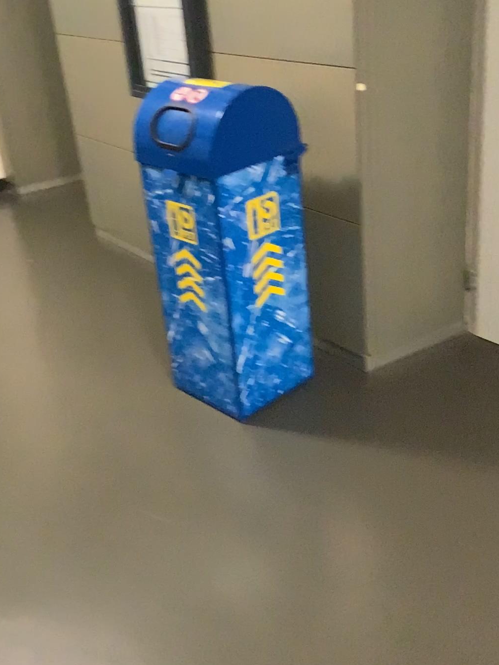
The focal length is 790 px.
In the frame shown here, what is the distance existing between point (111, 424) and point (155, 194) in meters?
0.80

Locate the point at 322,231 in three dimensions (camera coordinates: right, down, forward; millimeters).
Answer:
(259, -357, 2763)

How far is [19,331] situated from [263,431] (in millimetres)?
1334

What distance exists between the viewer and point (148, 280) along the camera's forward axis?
380 centimetres

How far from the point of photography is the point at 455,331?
299cm

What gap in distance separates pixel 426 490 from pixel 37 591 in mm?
1081

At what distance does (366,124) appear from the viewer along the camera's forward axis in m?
2.41

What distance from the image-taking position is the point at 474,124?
8.69 ft

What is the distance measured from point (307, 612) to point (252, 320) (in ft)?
3.07

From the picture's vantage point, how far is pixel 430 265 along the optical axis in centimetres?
279

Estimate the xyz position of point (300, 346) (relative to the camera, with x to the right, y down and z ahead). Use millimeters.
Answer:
(175, 47, 2714)

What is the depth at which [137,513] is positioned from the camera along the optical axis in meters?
2.30

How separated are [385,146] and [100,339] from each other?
1461 millimetres

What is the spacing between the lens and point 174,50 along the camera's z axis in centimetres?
311

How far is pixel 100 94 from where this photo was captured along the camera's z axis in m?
3.80

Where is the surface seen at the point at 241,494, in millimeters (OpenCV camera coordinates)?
(-24, 471, 2342)

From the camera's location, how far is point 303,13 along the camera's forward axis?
243cm

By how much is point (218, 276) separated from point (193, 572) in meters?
0.88
